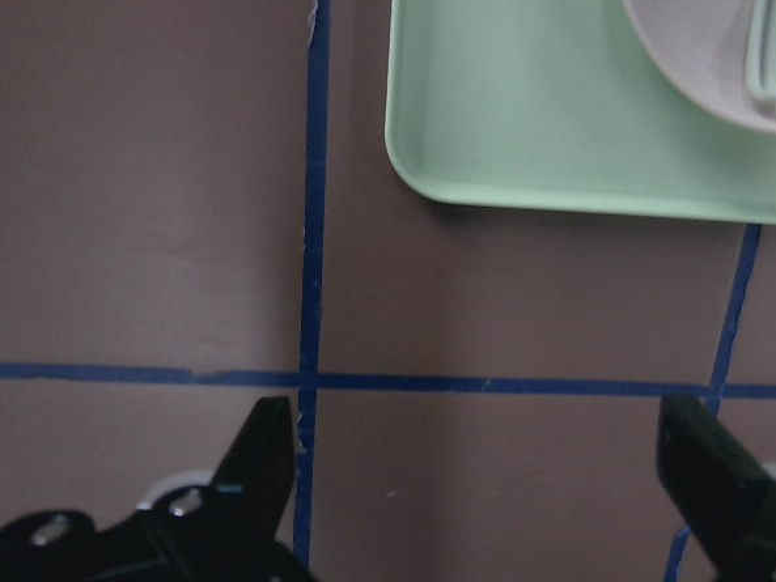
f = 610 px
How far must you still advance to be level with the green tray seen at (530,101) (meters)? 0.169 meters
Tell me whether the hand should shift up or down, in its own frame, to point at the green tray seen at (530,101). up
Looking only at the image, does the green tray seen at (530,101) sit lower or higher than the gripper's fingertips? higher
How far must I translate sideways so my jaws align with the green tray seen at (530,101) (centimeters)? right: 3.5 centimeters
